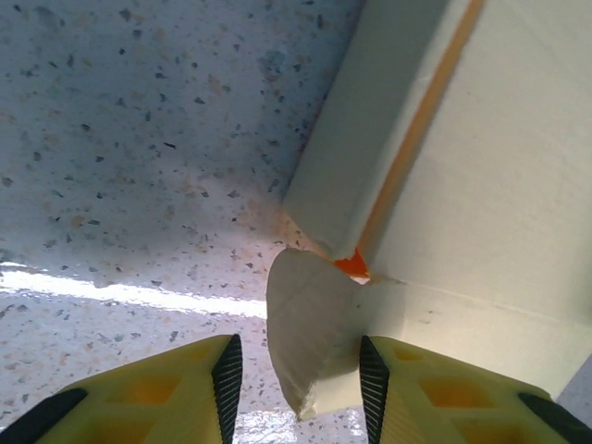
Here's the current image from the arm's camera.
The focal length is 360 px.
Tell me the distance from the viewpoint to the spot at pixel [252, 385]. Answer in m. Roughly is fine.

Approx. 0.15m

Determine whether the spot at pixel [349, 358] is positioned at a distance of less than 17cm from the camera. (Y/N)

Y

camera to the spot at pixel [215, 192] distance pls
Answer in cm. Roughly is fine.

Approx. 11cm

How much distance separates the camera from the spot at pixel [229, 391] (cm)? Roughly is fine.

Approx. 8cm

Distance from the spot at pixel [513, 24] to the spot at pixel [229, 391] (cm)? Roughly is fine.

Approx. 10cm

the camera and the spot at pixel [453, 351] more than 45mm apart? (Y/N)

Y

